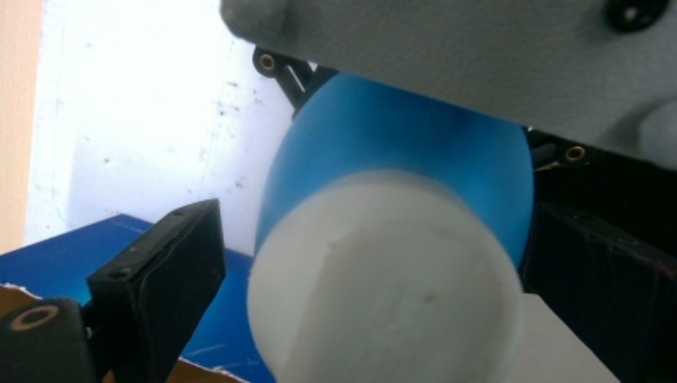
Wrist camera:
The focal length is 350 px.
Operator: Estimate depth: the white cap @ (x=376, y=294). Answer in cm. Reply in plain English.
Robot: Depth: 5.9 centimetres.
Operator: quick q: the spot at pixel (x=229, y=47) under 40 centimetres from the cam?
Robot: yes
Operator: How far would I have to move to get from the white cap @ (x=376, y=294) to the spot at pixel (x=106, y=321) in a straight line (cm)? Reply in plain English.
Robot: roughly 5.2 centimetres
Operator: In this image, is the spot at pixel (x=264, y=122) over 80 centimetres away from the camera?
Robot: no
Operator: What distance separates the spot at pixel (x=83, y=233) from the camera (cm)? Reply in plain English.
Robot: Its depth is about 33.4 centimetres.
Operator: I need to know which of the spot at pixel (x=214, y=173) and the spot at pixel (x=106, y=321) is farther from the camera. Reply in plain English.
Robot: Looks like the spot at pixel (x=214, y=173).
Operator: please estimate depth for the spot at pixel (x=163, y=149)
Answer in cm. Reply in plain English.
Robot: 37.5 centimetres from the camera.
